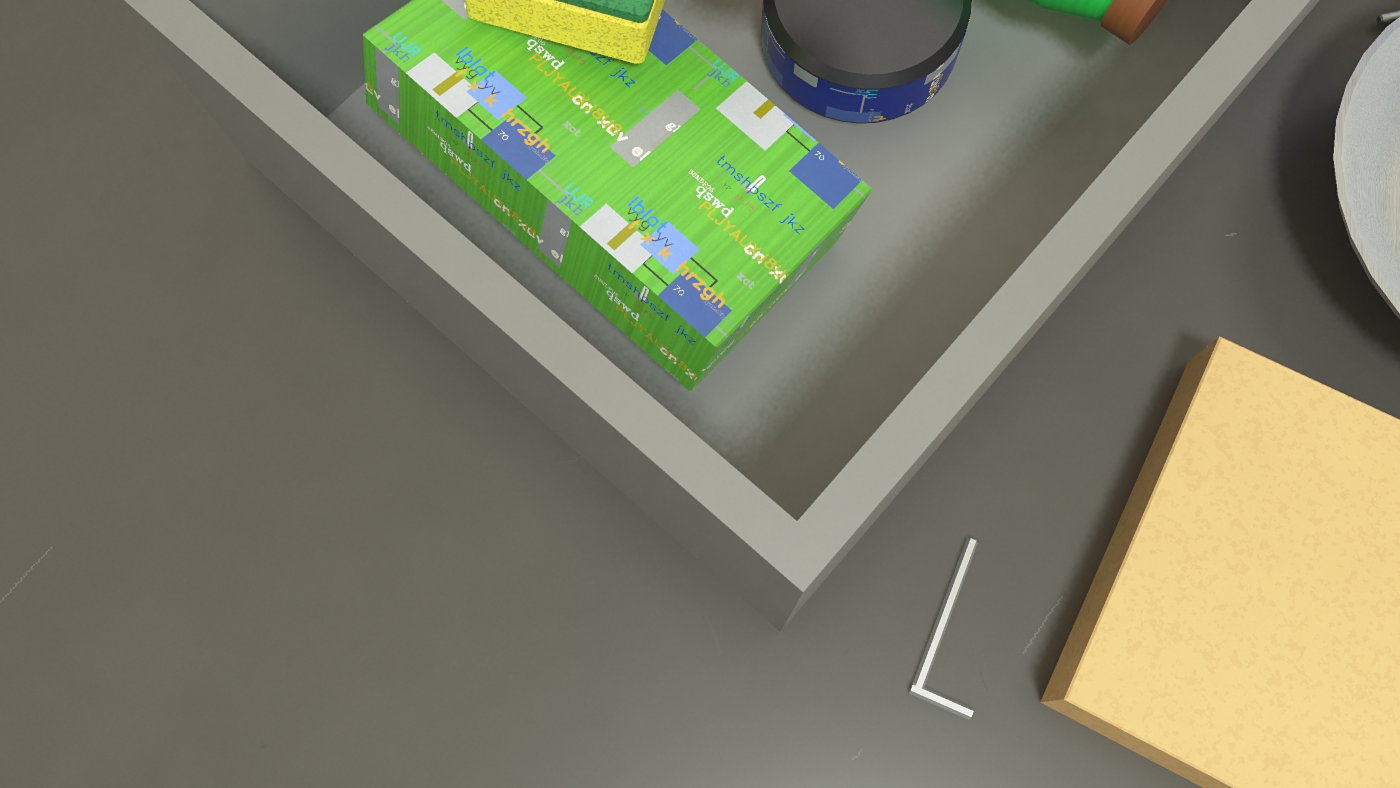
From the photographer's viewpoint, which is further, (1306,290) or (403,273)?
(1306,290)

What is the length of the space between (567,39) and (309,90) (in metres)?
0.126

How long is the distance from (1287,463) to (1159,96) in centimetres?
17.0

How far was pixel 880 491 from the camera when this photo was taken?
1.068ft

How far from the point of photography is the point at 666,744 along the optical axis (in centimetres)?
42.1

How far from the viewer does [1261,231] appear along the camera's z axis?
47.7 cm

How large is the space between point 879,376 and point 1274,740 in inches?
7.36

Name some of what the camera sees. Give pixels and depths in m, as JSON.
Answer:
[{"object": "hex key", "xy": [938, 637], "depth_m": 0.427}]

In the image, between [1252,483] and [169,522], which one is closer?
[1252,483]

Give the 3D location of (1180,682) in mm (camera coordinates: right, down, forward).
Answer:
(164, 99, 395)

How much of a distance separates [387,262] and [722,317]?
12.3 centimetres

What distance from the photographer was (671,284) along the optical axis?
1.314ft

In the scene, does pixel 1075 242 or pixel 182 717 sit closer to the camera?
pixel 1075 242

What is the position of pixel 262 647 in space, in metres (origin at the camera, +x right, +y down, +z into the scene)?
(-0.164, 0.095, 0.434)

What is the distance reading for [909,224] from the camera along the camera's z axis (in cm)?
47.7

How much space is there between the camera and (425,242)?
350 millimetres

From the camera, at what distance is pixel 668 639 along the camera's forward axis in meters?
0.432

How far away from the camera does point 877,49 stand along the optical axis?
18.13 inches
